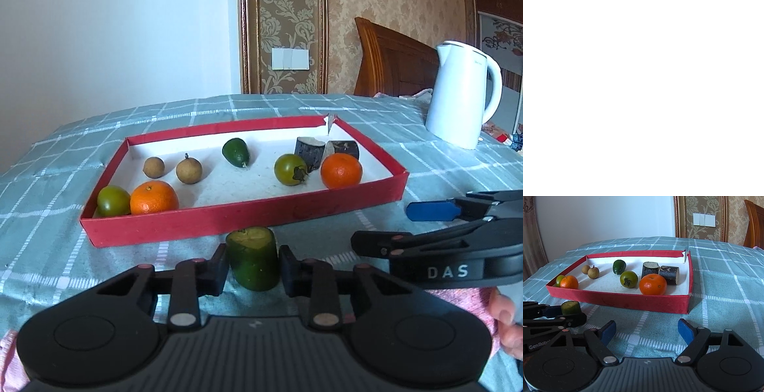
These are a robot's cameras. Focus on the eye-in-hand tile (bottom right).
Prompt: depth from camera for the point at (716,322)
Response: 157 mm.

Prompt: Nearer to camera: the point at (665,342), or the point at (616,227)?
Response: The point at (665,342).

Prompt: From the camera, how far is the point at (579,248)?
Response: 685 mm.

